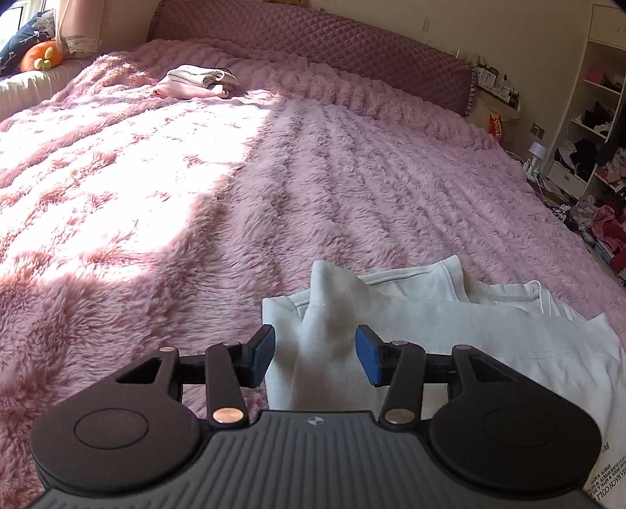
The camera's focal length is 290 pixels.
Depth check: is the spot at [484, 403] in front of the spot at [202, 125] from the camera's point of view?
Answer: Yes.
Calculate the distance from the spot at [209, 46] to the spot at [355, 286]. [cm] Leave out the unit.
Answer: 159.7
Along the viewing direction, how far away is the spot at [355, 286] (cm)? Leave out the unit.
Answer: 20.7
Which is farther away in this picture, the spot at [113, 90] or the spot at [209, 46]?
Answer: spot at [209, 46]
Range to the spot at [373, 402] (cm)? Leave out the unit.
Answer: 14.9
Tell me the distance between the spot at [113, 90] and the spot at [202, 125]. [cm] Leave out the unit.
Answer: 58.8
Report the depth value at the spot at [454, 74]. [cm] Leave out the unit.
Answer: 142.7
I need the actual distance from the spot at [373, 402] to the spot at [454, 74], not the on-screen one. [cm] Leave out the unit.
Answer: 200.1
